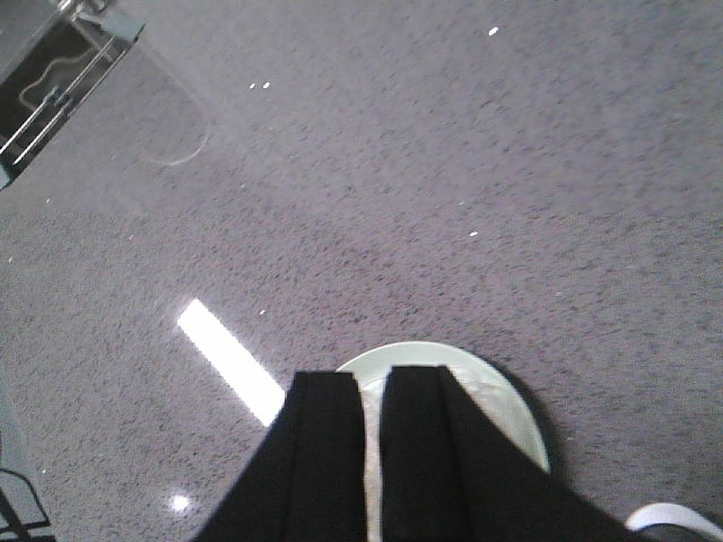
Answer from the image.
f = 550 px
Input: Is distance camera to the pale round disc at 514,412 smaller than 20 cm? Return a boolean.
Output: false
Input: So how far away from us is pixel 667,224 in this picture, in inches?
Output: 13.7 in
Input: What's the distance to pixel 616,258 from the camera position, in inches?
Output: 13.9 in
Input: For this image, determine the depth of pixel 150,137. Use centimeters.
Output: 76.2 cm
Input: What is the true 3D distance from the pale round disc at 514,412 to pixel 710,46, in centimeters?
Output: 29.9 cm
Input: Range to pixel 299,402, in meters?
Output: 0.093 m
